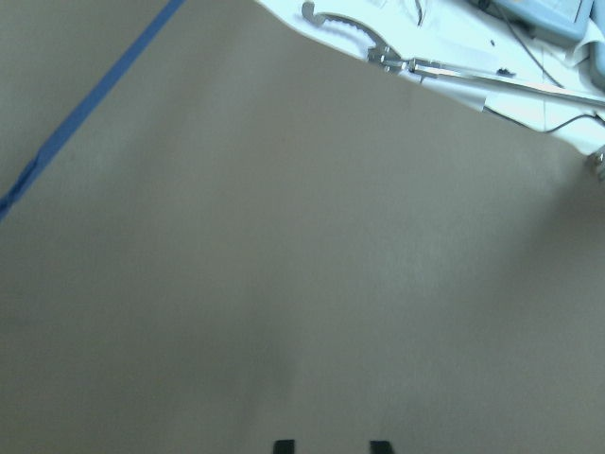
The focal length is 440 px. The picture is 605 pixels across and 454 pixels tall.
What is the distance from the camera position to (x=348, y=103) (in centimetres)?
34.1

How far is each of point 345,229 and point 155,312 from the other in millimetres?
124

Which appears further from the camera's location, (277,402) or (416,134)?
(416,134)

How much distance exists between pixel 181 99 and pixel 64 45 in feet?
0.289

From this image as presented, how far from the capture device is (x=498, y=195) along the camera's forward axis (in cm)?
33.0

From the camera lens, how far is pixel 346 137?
1.057ft

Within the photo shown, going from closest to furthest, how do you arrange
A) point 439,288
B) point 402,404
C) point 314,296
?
point 402,404 → point 314,296 → point 439,288

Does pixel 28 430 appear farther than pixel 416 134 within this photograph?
No

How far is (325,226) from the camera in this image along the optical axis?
0.278m

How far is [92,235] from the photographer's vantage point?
23.8 centimetres

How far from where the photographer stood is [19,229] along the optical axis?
230 mm

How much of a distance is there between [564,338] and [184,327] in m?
0.234

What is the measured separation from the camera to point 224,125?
0.299 m

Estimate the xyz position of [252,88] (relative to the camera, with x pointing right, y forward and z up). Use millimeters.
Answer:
(-37, 324, 104)

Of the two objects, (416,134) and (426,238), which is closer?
(426,238)

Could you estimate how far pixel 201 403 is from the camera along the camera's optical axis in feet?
0.688

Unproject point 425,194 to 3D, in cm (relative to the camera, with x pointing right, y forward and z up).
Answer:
(8.7, 31.3, 2.5)

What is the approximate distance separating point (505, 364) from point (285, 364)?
133mm

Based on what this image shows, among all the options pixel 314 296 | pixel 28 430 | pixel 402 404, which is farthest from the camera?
pixel 314 296

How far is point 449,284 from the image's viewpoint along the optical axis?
279mm

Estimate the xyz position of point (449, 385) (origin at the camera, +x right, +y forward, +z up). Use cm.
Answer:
(8.1, 24.4, -8.7)

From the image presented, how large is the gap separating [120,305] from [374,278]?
14.4cm
